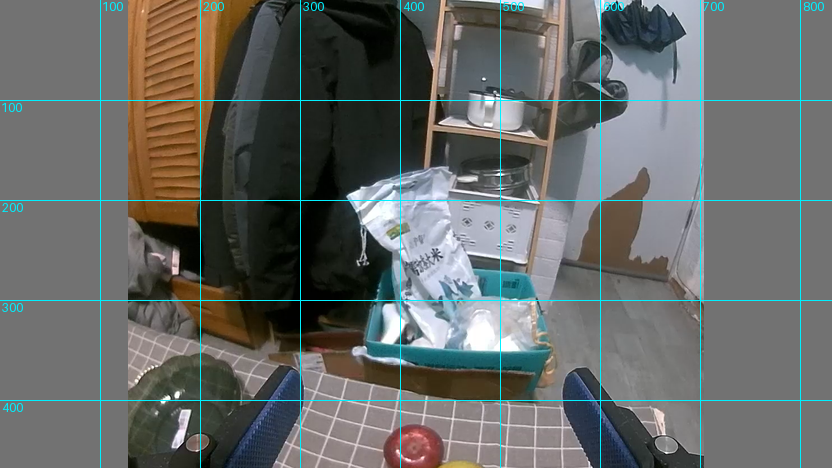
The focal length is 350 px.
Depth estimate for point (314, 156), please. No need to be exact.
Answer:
Roughly 650 millimetres.
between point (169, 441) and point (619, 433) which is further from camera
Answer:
The more distant is point (169, 441).
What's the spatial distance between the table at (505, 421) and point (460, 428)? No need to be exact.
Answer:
approx 65 millimetres
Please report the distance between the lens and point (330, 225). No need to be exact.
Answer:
767 millimetres.
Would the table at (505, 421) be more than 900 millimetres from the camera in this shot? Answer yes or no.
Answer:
No
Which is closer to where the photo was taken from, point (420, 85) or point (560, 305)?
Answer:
Point (420, 85) is closer to the camera.
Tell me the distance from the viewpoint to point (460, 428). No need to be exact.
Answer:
About 411 millimetres from the camera.
